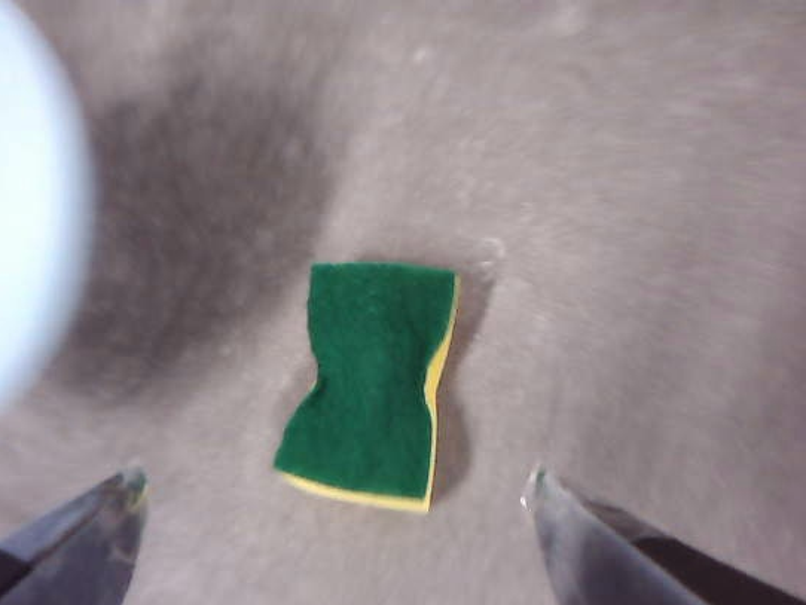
[request] How far am I from the cloth seen at 371,384, measured at the fingertips (metres)? Answer in JSON.
[reply] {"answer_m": 0.160}
